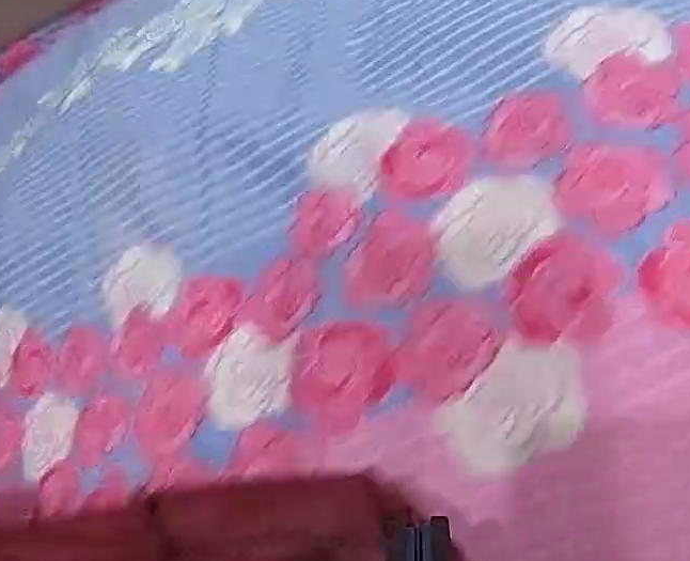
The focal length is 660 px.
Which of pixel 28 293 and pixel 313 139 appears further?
pixel 28 293

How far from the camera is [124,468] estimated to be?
209mm

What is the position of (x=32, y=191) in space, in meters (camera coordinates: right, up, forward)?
(-0.160, 0.049, 0.310)

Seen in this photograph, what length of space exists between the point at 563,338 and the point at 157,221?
0.561ft

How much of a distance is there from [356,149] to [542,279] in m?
0.09

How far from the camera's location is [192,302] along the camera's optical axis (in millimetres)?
230

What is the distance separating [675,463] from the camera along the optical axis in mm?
122

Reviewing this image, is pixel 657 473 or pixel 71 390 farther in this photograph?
pixel 71 390

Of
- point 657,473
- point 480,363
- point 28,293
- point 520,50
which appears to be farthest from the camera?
point 28,293

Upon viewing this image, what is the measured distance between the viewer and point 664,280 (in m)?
0.15

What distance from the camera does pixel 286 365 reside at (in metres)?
0.19

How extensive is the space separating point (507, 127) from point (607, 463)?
10.9cm

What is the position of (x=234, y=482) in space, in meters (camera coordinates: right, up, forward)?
(-0.032, -0.056, 0.180)

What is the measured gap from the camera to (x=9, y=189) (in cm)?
32.5

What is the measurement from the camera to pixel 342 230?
0.21m

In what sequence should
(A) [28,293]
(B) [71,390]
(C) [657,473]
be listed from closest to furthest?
(C) [657,473]
(B) [71,390]
(A) [28,293]

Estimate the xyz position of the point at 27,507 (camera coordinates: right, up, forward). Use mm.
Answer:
(-128, -84, 229)

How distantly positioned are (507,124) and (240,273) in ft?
0.33

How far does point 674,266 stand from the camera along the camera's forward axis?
0.15 m

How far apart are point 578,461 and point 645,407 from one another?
0.02 m

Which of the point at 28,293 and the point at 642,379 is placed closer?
the point at 642,379

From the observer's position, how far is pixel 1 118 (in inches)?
15.90

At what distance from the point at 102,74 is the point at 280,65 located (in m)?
0.12
